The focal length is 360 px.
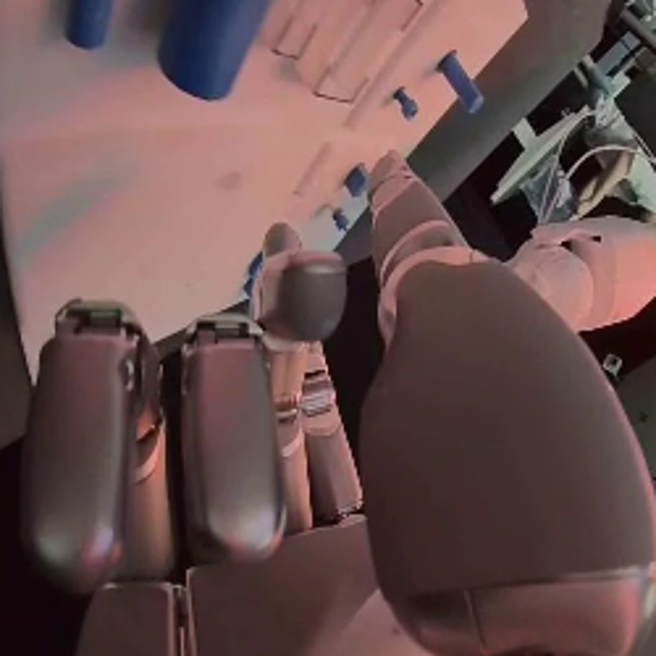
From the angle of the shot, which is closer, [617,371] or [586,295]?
[586,295]

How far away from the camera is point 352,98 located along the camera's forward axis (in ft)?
0.648

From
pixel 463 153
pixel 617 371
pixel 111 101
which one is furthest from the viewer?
pixel 617 371

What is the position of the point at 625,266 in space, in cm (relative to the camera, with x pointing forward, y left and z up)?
(32.7, -35.7, 5.9)

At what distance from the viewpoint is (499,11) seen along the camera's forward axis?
0.763 feet

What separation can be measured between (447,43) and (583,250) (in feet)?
0.853

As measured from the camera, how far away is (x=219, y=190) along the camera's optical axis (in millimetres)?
225

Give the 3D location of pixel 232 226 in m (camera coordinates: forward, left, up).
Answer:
(0.276, 0.078, 0.064)

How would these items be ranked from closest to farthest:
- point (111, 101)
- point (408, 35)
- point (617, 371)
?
point (111, 101) < point (408, 35) < point (617, 371)

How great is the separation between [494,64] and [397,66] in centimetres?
19.7

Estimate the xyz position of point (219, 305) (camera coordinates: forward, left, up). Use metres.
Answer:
(0.382, 0.121, 0.019)

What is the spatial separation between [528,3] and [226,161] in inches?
12.11

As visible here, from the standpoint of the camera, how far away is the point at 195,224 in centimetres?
23.7

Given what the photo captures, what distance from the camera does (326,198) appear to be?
1.138 ft

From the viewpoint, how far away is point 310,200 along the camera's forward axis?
0.329 meters

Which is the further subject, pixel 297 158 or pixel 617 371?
pixel 617 371

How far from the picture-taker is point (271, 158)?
235mm

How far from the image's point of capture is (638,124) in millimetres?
984

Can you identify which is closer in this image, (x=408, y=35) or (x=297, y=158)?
(x=408, y=35)

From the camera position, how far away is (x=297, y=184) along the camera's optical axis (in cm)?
28.9

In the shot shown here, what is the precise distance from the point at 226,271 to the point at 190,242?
0.080m

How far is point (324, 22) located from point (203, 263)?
191 mm

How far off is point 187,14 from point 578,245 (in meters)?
0.426
